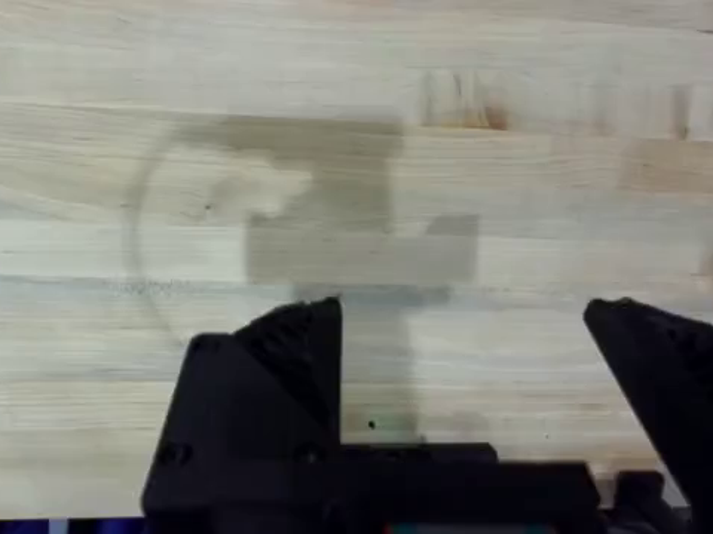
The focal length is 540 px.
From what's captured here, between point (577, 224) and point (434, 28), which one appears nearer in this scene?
point (434, 28)

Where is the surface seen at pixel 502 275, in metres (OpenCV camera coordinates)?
(0.131, 0.007, 0.487)

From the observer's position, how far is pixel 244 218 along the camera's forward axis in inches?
17.84

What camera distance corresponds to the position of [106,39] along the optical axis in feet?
1.371

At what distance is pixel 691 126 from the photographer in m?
0.483

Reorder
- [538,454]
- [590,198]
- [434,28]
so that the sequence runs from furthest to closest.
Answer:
[538,454] → [590,198] → [434,28]

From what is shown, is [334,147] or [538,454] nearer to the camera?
[334,147]

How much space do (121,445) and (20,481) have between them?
0.094 metres

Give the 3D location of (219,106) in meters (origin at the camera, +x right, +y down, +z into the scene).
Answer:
(-0.111, -0.130, 0.436)

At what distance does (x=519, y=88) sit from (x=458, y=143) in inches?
2.67

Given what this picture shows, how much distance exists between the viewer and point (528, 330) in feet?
1.636

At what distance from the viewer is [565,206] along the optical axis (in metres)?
0.483

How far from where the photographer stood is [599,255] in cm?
49.4

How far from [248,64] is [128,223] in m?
0.163

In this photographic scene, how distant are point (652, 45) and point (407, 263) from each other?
0.277m

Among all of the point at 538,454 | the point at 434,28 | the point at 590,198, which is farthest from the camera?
the point at 538,454

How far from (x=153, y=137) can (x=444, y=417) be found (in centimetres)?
35.4

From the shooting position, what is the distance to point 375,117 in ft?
1.480

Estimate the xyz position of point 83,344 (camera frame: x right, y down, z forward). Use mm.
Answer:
(-233, 67, 455)

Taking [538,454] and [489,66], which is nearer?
[489,66]

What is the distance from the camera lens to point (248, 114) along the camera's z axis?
43.9 centimetres

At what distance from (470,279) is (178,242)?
0.835 ft

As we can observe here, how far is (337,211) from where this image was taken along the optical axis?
0.461 meters
